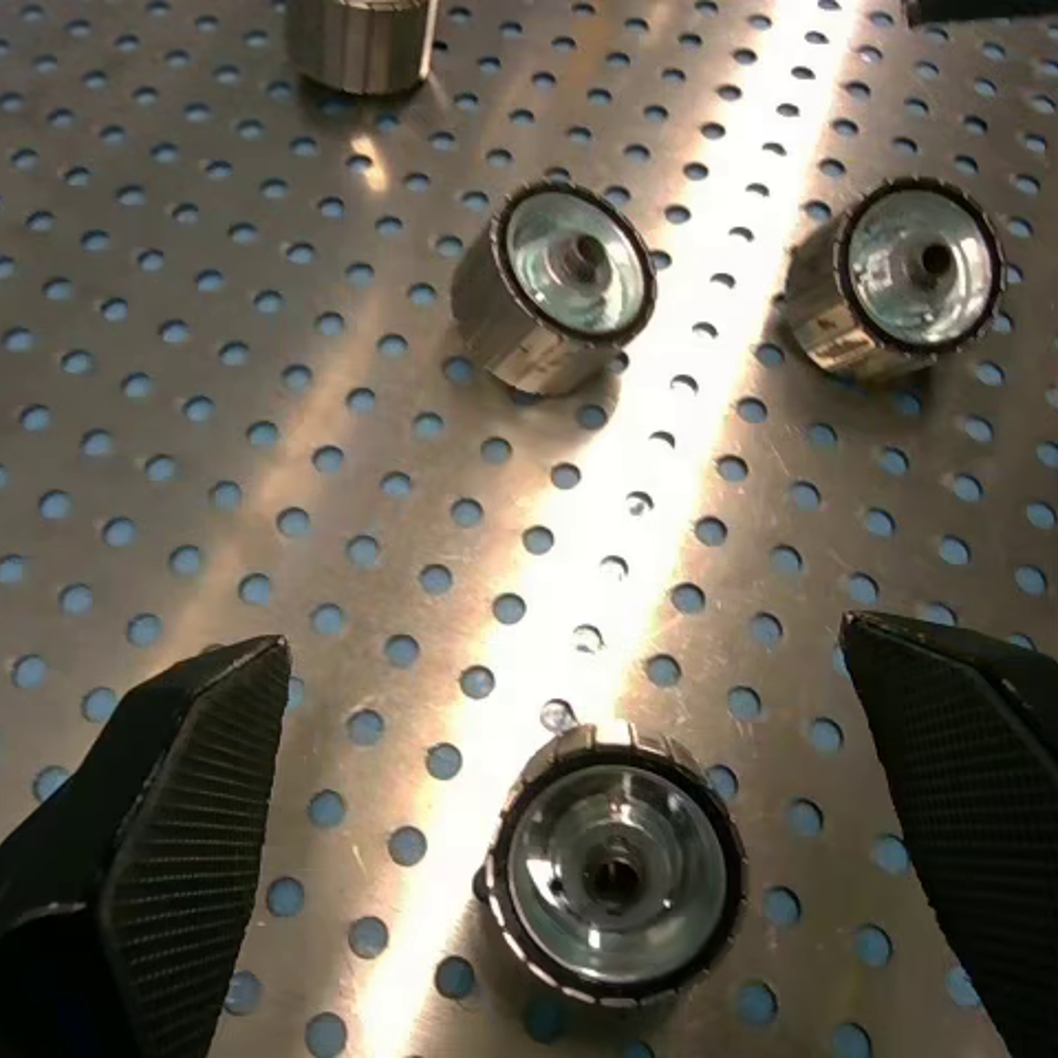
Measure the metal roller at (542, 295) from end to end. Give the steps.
Actual span ≈ 4.2 cm
Opposite edges: (477, 360), (621, 217)
Span in the image = √((621 − 477)² + (360 − 217)²) = 203 px
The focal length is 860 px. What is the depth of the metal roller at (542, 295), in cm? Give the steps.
Distance from the camera = focal length × actual span / span in the image = 860 × 4.2 / 203 = 17.8 cm
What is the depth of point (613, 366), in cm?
19.2
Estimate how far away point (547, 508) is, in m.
0.178
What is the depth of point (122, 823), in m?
0.065
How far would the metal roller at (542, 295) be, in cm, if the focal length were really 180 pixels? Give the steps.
Distance from the camera = focal length × actual span / span in the image = 180 × 4.2 / 203 = 3.7 cm
